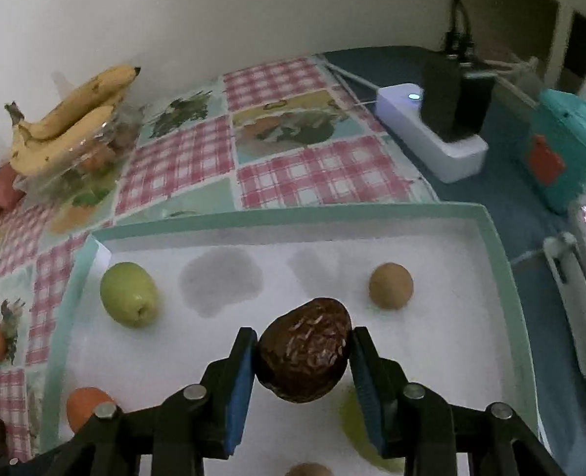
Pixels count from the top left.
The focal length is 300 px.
depth from camera for pixel (179, 320)
In inches, please. No need to be exact.

7

depth from camera for pixel (314, 375)
In inches, please. No need to be exact.

4

depth from camera for pixel (139, 286)
In inches, please. No need to be exact.

6

depth from camera for pixel (160, 184)
In inches, please. No need to be exact.

10

depth from camera for pixel (296, 333)
In inches, please. No need to be exact.

4

depth from camera for pixel (424, 400)
In inches, please. No need to be exact.

3

